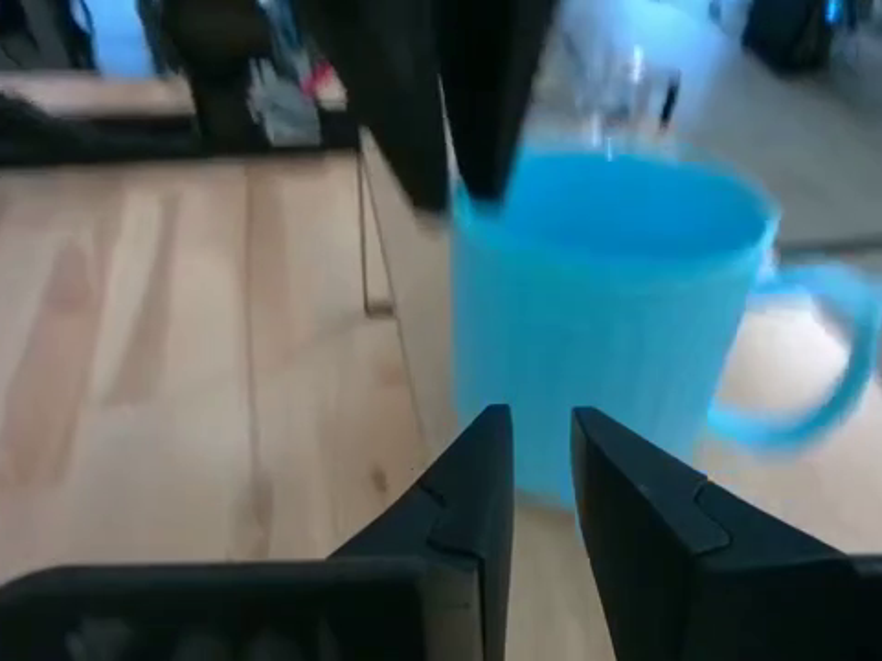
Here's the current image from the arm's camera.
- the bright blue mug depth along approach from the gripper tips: 5.8 centimeters.
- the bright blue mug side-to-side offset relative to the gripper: Right by 1.8 centimeters.
